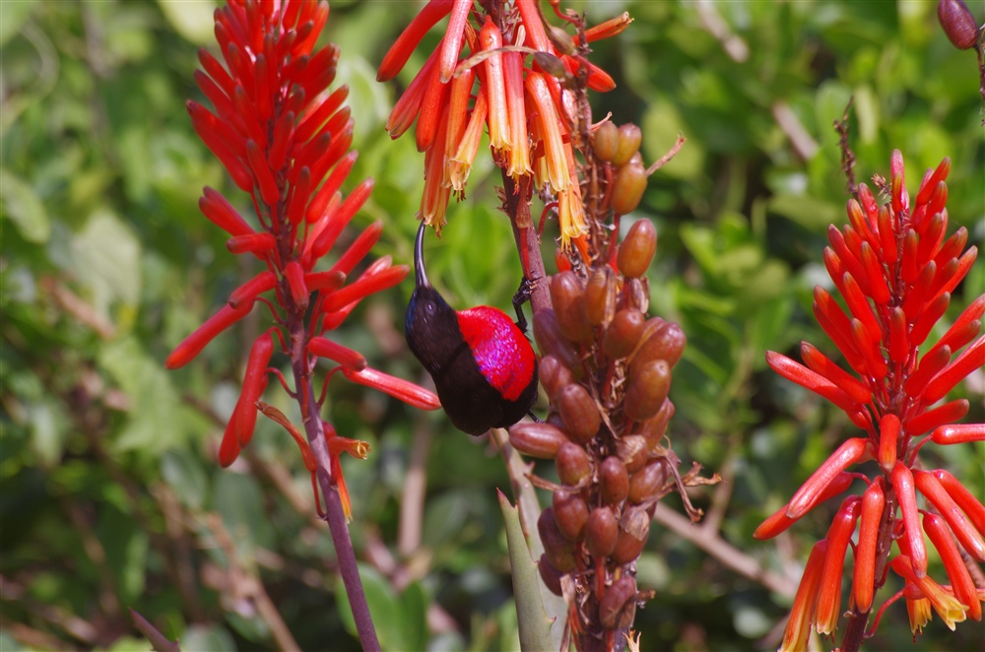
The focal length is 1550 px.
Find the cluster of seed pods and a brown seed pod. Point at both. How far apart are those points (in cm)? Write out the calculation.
Cluster of seed pods: pixel (604, 432), depth ≈ 53.7 cm
Brown seed pod: pixel (570, 306), depth ≈ 51.5 cm
Difference in the image plane ≈ 4.5 cm
Depth difference = 53.7 - 51.5 = 2.2 cm
Distance = √(difference in the image plane² + depth difference²) = √(4.5² + 2.2²) = 5.0 cm
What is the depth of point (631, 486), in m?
0.528
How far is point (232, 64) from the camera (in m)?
0.610
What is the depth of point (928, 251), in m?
0.553
